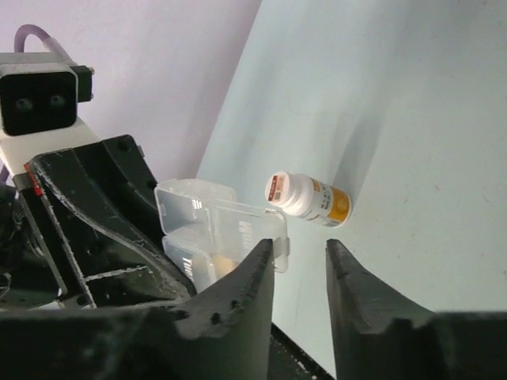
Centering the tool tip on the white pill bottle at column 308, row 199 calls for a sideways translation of 7 mm to the right.
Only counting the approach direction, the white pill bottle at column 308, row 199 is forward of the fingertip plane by 182 mm.
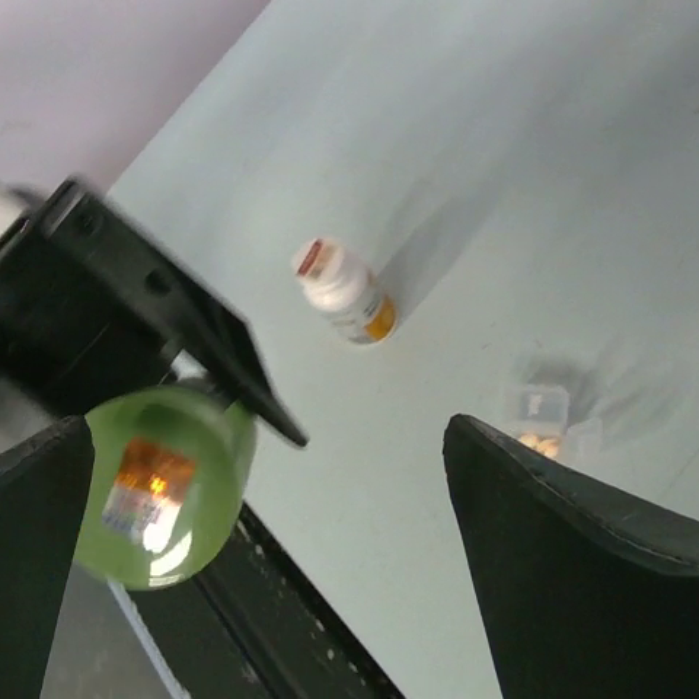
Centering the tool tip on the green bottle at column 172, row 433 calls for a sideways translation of 24 mm to the left.
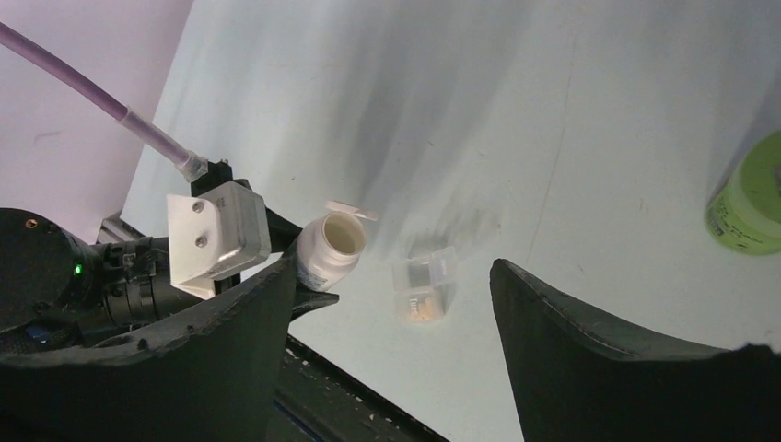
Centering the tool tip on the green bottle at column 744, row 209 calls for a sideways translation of 165 mm to the right.
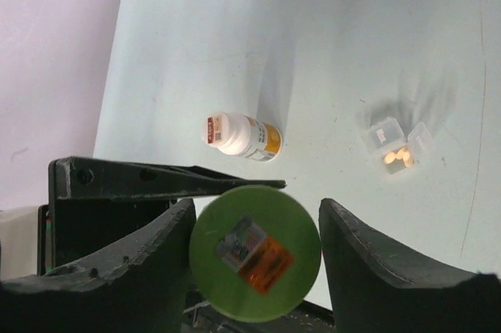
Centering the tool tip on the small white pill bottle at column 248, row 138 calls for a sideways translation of 13 mm to the left.
